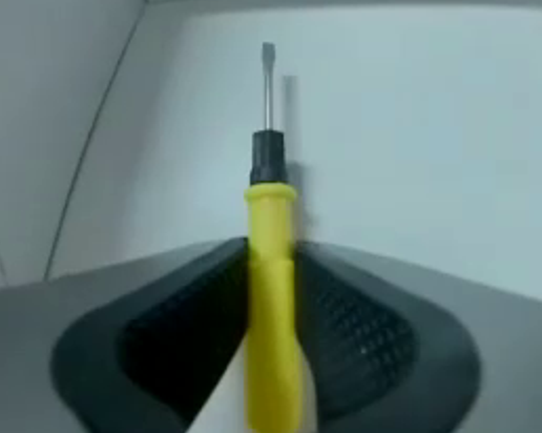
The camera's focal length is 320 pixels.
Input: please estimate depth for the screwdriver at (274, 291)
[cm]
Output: 12.1cm.
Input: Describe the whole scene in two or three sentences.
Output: A yellow-handled screwdriver with a black collar is held between two dark, textured gripper fingers, with its flat tip pointing toward the top of the photo. Behind it is a plain, pale surface with a soft shadow beside the tool. A thin dark line runs diagonally down the left side of the background.
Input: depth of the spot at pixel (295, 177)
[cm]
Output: 14.5cm.
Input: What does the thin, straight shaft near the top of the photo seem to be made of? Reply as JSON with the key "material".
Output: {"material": "metal"}
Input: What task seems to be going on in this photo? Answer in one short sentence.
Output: A gripper is holding a screwdriver.
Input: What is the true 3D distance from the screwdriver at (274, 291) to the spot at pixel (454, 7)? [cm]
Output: 17.3cm.
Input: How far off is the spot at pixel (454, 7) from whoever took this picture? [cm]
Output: 13.5cm.
